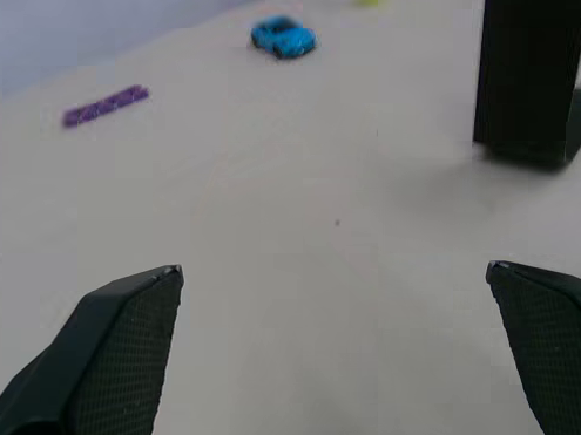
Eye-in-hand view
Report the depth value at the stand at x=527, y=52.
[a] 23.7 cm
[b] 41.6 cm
[a]
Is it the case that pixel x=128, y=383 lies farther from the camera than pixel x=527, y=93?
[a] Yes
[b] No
[b]
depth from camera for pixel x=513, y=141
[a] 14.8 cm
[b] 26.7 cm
[b]
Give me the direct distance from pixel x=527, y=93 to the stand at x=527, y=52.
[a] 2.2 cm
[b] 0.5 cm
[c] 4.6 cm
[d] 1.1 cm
[a]
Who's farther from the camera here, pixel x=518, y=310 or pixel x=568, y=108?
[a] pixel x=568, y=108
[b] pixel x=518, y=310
[a]
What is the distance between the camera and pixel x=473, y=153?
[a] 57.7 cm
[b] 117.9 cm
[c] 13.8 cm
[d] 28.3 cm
[d]
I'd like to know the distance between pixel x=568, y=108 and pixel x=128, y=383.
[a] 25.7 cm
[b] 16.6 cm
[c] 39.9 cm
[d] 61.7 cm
[a]
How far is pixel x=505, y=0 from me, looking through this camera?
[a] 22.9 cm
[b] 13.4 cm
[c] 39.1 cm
[a]
